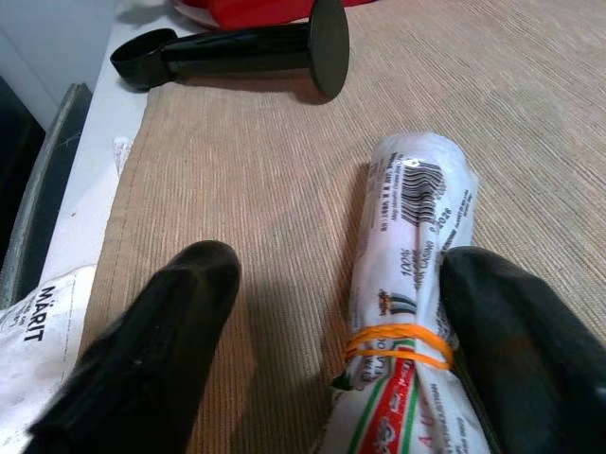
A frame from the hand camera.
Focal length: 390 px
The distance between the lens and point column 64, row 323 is 5.4in.
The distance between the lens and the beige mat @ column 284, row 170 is 6.7in.
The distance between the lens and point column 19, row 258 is 10.1in.
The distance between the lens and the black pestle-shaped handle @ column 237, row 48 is 8.1in.
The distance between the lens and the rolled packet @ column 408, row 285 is 3.6in.
